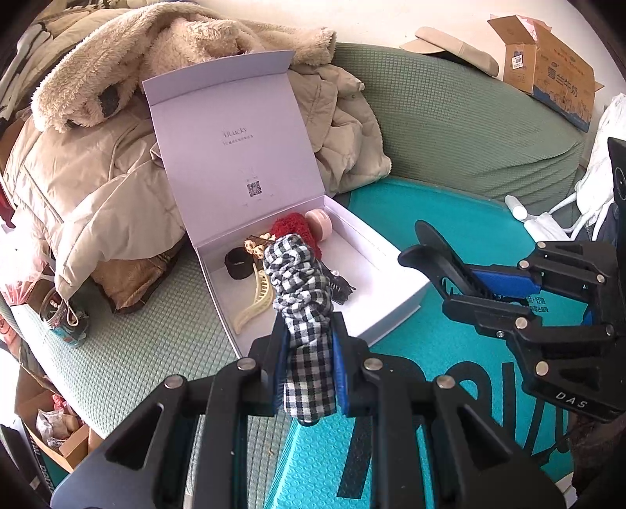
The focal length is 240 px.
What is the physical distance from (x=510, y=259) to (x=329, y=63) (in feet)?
1.896

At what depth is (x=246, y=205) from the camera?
34.1 centimetres

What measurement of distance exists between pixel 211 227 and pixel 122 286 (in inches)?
7.31

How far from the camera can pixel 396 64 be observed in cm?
39.5

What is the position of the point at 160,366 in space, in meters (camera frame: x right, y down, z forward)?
(-0.195, 0.149, 0.246)

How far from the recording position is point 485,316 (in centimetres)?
10.0

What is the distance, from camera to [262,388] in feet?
0.242

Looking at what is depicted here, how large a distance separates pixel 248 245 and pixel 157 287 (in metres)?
0.176

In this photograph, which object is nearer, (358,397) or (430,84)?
(358,397)

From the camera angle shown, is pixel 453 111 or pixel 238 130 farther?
pixel 453 111

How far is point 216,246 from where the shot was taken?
0.336 meters

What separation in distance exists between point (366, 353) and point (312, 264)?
0.051m

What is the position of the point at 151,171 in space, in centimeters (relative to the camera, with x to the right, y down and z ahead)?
(-22.2, -11.4, 27.2)

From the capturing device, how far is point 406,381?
69 millimetres

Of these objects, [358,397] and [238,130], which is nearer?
[358,397]

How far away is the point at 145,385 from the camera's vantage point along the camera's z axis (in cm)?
22.4

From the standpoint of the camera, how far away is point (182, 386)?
65 mm

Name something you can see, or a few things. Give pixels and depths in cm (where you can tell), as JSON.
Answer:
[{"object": "black-and-white checked scrunchie", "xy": [301, 290], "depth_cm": 11.2}, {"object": "fleece", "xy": [81, 83]}, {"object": "pink round case", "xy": [321, 224], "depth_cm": 36.0}, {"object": "red scrunchie", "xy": [292, 229]}, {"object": "small black clip", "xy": [340, 286], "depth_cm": 29.8}, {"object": "small jar", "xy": [63, 317]}]
